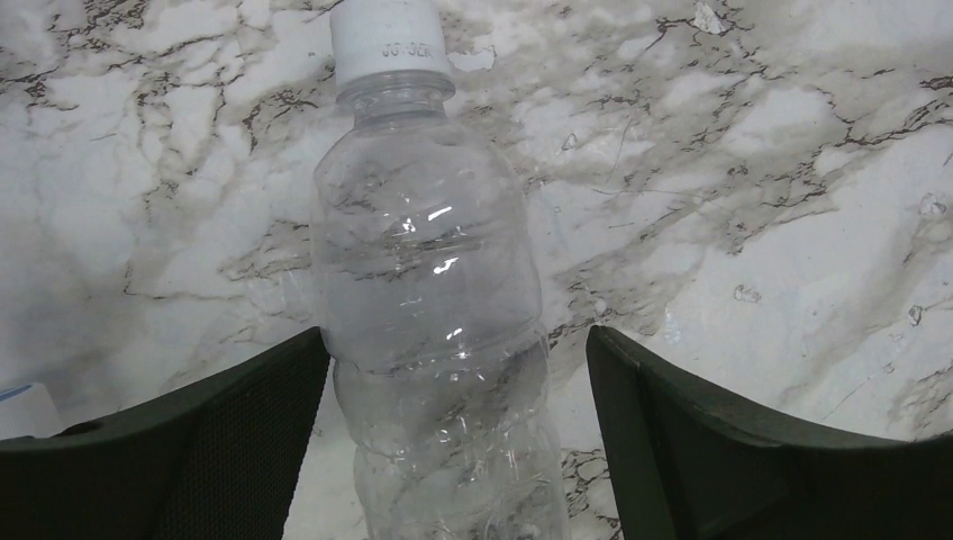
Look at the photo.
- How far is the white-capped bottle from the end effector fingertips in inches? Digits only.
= 2.2
